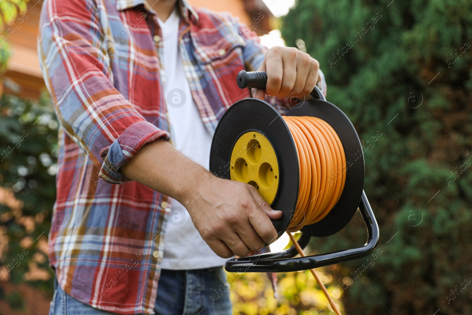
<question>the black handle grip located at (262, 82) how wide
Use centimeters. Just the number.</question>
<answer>2.8</answer>
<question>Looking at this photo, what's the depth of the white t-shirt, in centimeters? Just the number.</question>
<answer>117.0</answer>
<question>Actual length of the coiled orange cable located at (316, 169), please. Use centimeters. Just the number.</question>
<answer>18.1</answer>
